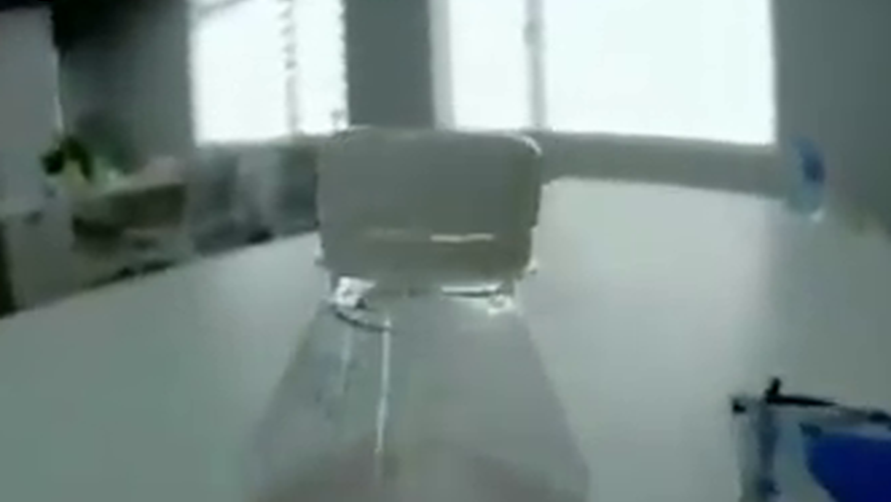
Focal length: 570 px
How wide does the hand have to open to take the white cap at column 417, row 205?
20 mm
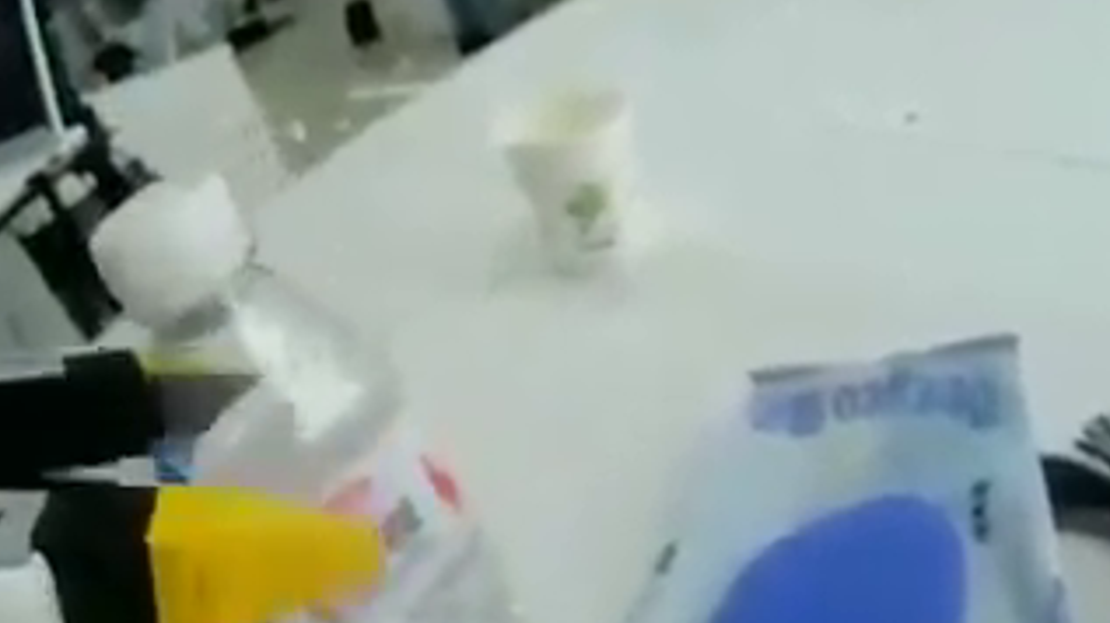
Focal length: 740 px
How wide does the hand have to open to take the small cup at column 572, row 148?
56 mm
